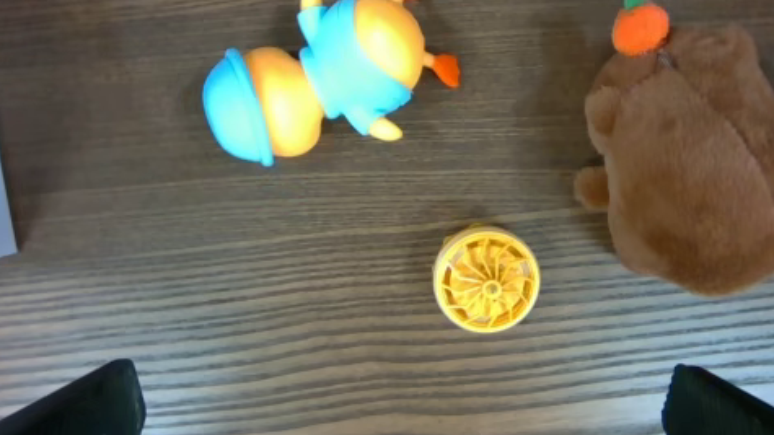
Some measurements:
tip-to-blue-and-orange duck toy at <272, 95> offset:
Left: 6 cm, then up: 2 cm, then forward: 15 cm.
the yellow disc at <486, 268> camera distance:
25 cm.
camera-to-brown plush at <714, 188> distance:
19 cm.
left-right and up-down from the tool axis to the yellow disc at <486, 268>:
Right: 4 cm, then down: 7 cm.
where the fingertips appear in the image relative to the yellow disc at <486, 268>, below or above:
Below.
